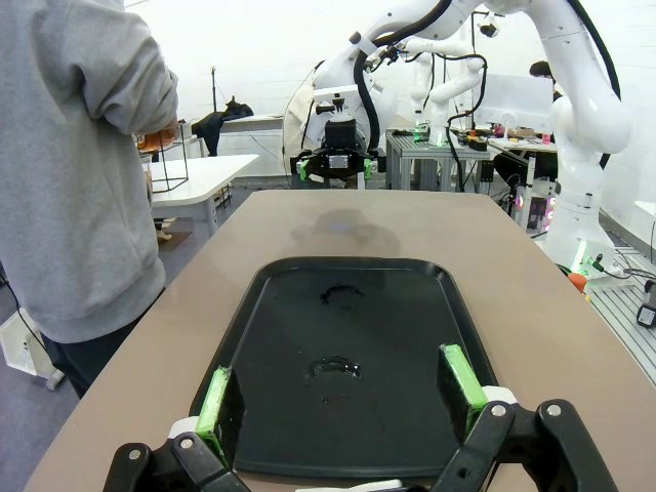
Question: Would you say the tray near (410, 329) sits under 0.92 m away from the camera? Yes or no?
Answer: yes

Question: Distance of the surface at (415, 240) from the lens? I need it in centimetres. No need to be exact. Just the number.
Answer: 62

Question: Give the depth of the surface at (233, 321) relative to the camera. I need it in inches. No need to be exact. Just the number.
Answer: 16

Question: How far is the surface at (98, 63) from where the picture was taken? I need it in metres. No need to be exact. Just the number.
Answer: 0.34

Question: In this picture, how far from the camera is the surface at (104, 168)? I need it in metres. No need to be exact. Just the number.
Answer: 0.44

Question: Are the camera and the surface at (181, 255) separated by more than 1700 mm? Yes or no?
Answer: yes

